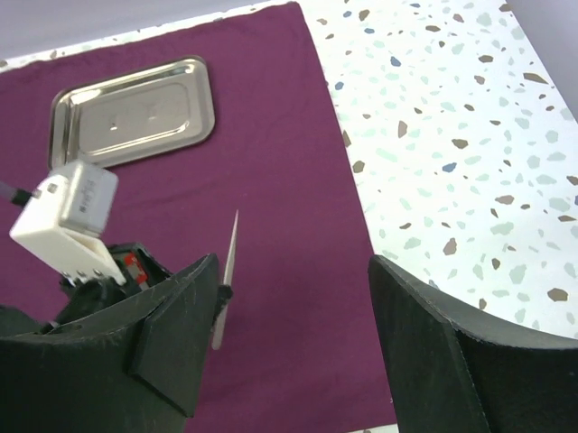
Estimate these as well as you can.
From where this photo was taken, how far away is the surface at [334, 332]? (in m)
0.370 metres

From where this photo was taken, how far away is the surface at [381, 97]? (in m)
0.481 metres

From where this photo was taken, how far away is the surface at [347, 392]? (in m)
0.347 metres

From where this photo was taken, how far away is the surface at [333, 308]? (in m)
0.380 metres

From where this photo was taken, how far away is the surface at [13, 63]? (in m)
0.599 metres

